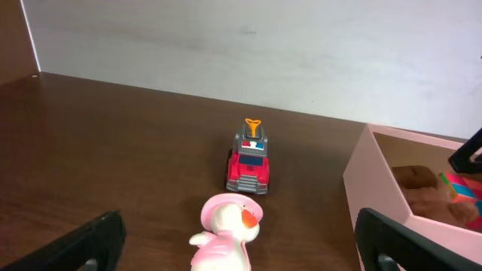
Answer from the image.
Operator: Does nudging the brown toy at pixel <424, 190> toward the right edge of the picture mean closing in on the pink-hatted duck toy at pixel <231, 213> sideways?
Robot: No
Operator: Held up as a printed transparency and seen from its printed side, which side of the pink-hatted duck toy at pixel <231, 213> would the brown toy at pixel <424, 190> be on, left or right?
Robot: Right
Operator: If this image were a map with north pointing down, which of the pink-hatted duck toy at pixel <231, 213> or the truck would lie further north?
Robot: The pink-hatted duck toy
